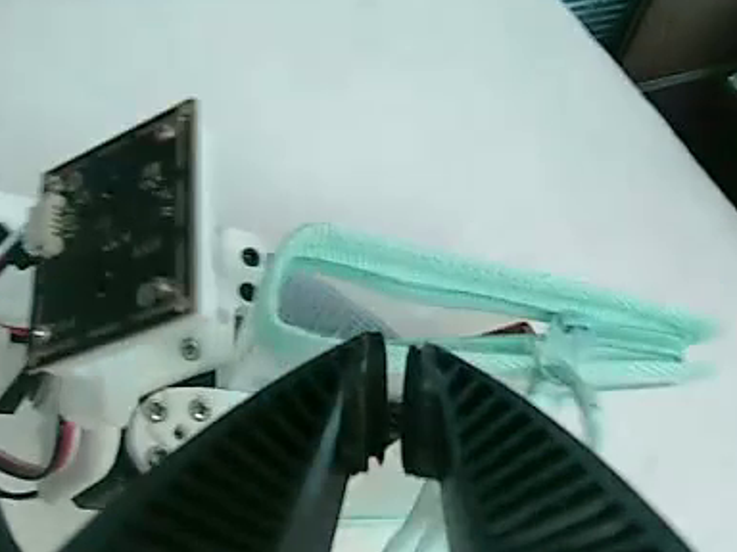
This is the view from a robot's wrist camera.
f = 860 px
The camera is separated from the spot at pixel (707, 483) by 43.9 centimeters.
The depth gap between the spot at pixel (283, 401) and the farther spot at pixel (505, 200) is 38.8 centimeters.
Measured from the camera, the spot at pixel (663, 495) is 42.8 centimeters away.
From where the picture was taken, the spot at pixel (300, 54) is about 52.5 centimeters away.
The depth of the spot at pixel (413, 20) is 57.3 centimeters.
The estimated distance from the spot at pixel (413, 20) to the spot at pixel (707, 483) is 34.1 centimeters.
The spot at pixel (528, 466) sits 10.4 centimeters from the camera.
